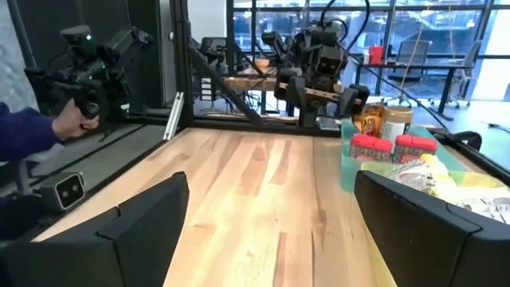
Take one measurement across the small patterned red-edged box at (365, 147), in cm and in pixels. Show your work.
Actual span: about 6.5 cm
Edge pixels: (351, 145), (390, 151)
Apparent span = sqrt((390 - 351)^2 + (151 - 145)^2) = 39 px
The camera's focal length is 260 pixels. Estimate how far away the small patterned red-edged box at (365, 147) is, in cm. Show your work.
Distance from the camera = focal length * actual span / apparent span = 260 * 6.5 / 39 = 43.3 cm
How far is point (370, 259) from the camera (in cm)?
31.3
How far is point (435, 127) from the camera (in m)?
0.72
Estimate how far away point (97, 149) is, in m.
0.63
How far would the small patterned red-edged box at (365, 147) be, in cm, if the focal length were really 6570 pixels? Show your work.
Distance from the camera = focal length * actual span / apparent span = 6570 * 6.5 / 39 = 1095.0 cm
